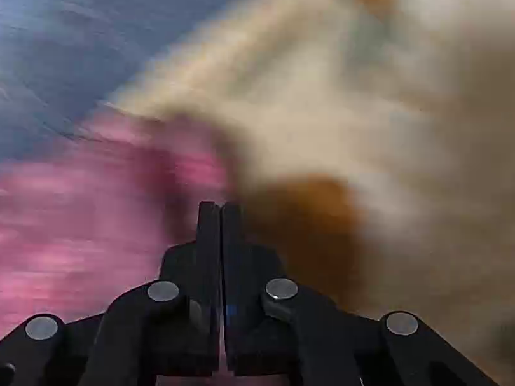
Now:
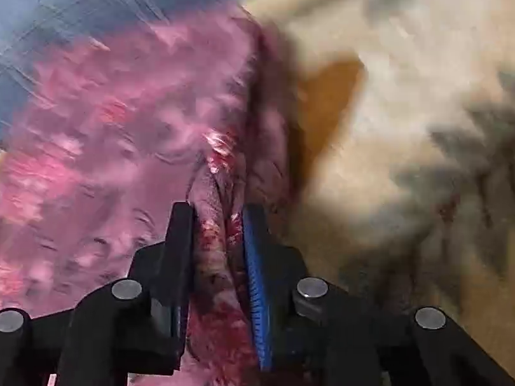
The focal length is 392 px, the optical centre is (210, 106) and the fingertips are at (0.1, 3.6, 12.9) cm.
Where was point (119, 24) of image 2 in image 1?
[20, 146]
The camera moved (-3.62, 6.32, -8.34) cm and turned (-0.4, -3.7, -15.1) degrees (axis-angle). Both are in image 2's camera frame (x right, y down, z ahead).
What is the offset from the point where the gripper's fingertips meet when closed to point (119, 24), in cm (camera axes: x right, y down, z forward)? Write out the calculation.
In image 1: (20, 146)
Lens distortion: too large to triangulate
Depth by eye ≈ 33.5 cm
Right of the camera ≈ -8.1 cm
Down from the camera ≈ -7.3 cm
From the fingertips = (right, down, depth) - fingertips = (-8.1, -7.3, 33.5) - (0.1, 3.6, 12.9) = (-8.2, -10.9, 20.6) cm
Between the fingers? no
